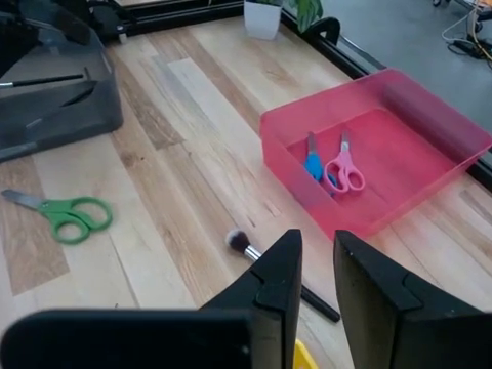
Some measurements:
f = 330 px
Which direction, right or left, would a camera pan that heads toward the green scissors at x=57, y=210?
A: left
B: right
A
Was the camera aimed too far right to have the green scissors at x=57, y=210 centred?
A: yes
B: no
A
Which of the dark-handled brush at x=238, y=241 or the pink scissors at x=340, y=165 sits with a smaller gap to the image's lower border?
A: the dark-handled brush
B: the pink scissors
A
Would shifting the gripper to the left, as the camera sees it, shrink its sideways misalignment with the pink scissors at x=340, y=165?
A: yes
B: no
B
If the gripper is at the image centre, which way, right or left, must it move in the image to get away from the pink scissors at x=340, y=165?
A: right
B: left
B
